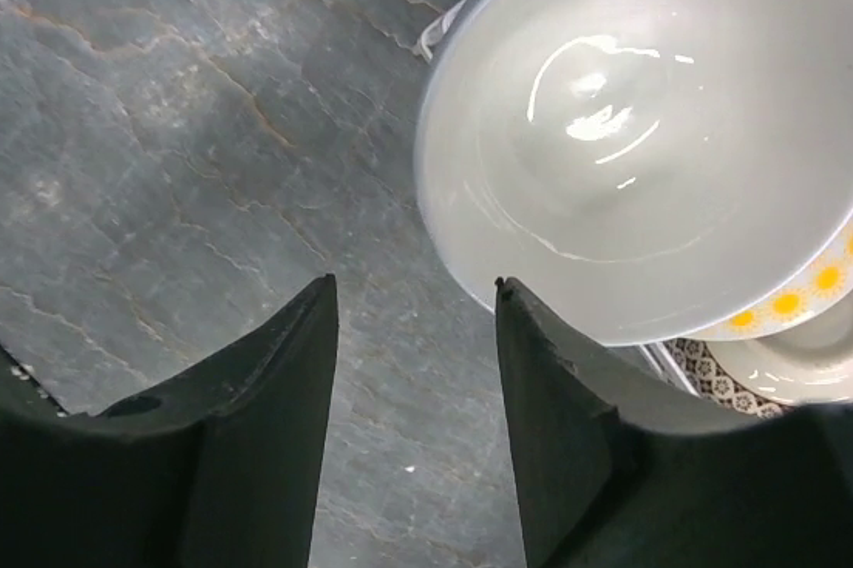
How far must I translate sideways so my jaws align with the white bowl @ (655, 181)? 7.3cm right.
fingertips—the yellow-sunburst bowl @ (841, 273) distance? 16.0cm.
Does the TCP fall short of the white bowl @ (655, 181) after 6cm along its heading? No.
